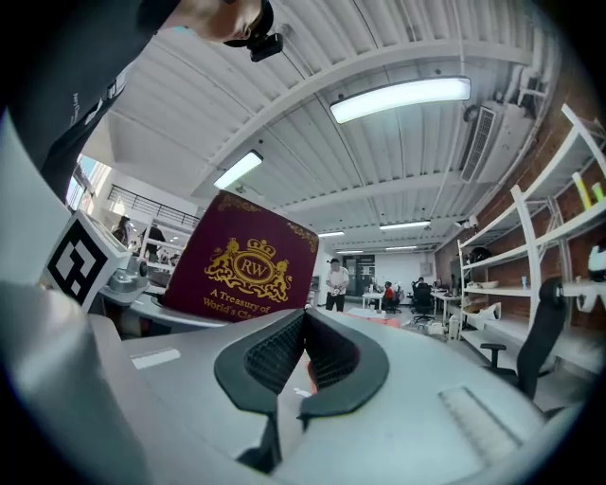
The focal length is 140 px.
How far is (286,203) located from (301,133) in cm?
194.2

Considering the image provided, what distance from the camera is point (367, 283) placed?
18.874 ft

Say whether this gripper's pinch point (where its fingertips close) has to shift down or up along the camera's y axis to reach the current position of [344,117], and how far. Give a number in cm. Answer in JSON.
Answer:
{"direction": "up", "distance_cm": 111.4}

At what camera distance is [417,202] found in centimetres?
268.9

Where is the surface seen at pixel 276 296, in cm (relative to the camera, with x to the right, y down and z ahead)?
(-3.1, 6.6, 15.1)

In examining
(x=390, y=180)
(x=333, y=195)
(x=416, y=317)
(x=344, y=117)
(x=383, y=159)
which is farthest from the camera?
(x=416, y=317)

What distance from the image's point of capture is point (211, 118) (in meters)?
1.324

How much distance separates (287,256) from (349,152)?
2139mm

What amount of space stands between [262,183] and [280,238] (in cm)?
289.4

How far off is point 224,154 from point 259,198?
106.6 centimetres

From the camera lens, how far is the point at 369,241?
223.70 inches

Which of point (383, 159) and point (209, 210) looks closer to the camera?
point (209, 210)

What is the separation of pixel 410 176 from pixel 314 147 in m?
1.695

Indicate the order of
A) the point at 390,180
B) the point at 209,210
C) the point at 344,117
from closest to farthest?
the point at 209,210 < the point at 344,117 < the point at 390,180

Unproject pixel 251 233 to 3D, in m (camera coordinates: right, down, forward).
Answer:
(-0.060, -0.005, 0.156)

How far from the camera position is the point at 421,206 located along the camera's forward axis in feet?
9.106

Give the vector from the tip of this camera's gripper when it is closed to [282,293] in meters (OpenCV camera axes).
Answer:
(-0.018, 0.010, 0.049)

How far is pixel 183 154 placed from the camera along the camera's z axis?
1.827 meters

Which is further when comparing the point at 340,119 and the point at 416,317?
the point at 416,317

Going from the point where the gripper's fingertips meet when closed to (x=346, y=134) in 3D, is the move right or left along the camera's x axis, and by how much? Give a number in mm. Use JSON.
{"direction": "right", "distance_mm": 522}

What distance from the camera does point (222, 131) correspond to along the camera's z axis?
5.022ft

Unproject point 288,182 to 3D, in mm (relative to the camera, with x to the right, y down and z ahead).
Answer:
(-322, -1073, 2654)

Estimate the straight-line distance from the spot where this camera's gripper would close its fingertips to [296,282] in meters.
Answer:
0.060

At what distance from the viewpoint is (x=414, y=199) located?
261.7 cm

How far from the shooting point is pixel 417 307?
11.671 feet

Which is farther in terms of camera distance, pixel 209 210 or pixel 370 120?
pixel 370 120

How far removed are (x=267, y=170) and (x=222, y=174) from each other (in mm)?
770
